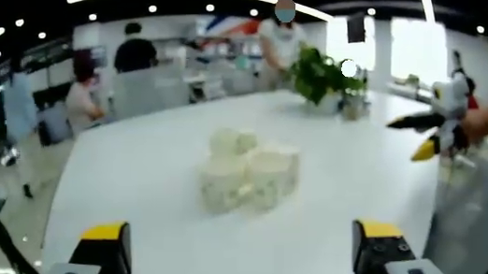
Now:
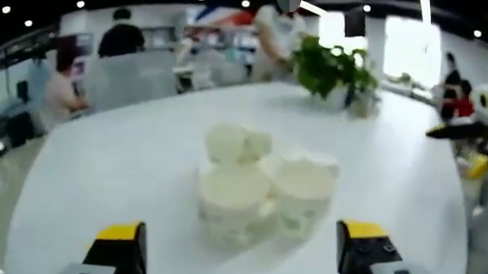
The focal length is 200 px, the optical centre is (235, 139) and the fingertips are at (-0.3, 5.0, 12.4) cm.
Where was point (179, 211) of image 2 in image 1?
[184, 204]
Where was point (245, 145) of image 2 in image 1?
[237, 142]
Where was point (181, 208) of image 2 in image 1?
[187, 201]
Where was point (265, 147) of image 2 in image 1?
[252, 143]
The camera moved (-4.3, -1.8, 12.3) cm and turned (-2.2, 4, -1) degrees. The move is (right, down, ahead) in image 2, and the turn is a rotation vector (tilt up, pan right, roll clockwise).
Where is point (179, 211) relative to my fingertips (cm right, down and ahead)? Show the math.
Same point in image 1: (184, 204)
Lens distortion: too large to triangulate
Depth by eye ≈ 27.3 cm
Right of the camera ≈ -8.3 cm
Down from the camera ≈ 10.7 cm
From the fingertips = (right, down, depth) - fingertips = (-8.3, 10.7, 27.3) - (-0.3, 5.0, 12.4) = (-8.0, 5.7, 14.9) cm
If I closed now, would that point be between the fingertips? no
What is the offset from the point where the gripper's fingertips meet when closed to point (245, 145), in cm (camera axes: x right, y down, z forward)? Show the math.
Same point in image 1: (237, 142)
Lens distortion: small
With the camera's turn undone = (237, 142) rotated by (2.2, -4, 1) degrees = (223, 134)
Disparity in x = 223 - 245 = -22 px
Pixels from centre = 223 - 235 = -12 px
Depth = (focal length × move right - pixels from centre × move ahead) / disparity = (200 × (-4.3) - (-12) × 12.3) / (-22) = (-860 - (-147.6)) / (-22) = -712.4 / (-22) = 32.4 cm
Right of the camera = (x - centre x) × depth / focal length = (245 - 235) × 32.4 / 200 = 1.6 cm
Down from the camera = (y - centre y) × depth / focal length = (145 - 139) × 32.4 / 200 = 1.0 cm
From the fingertips = (right, down, depth) - fingertips = (1.6, 1.0, 32.4) - (-0.3, 5.0, 12.4) = (1.9, -4.0, 20.0) cm
If I closed now, would that point be between the fingertips? no
